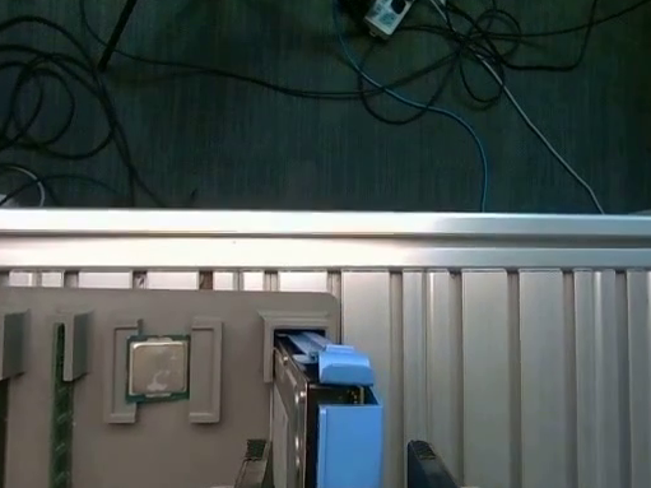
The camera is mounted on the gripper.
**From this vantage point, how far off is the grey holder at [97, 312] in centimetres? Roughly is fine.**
29

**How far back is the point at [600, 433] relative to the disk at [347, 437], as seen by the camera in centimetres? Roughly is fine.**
18

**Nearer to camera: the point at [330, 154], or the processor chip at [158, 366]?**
processor chip at [158, 366]

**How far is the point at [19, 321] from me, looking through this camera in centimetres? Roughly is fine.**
27

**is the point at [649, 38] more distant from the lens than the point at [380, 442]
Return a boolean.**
true

